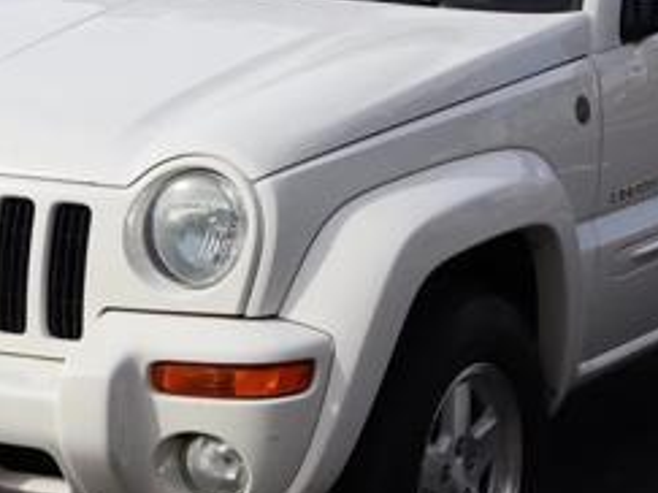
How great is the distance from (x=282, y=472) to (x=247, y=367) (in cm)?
23

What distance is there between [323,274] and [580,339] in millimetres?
1121

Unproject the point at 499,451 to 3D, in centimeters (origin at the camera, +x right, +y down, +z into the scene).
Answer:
(37, 44, 564)

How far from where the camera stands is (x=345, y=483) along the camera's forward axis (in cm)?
516

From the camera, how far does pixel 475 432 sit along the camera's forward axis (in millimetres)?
5551

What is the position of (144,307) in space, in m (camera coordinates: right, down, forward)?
(-0.35, 0.11, 4.95)

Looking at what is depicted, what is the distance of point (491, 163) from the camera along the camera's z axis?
18.0ft

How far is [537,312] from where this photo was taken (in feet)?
19.2

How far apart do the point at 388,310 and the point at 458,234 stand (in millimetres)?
305

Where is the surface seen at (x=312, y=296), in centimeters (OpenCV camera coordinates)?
(-3, 9, 495)

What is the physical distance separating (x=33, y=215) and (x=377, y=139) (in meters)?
0.70

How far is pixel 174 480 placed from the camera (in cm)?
500

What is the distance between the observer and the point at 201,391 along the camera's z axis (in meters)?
4.88

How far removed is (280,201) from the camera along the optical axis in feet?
16.2

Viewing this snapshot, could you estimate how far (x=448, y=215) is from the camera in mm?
5201

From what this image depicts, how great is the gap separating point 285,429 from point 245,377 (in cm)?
12

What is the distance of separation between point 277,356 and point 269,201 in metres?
0.29

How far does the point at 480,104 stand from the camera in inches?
216
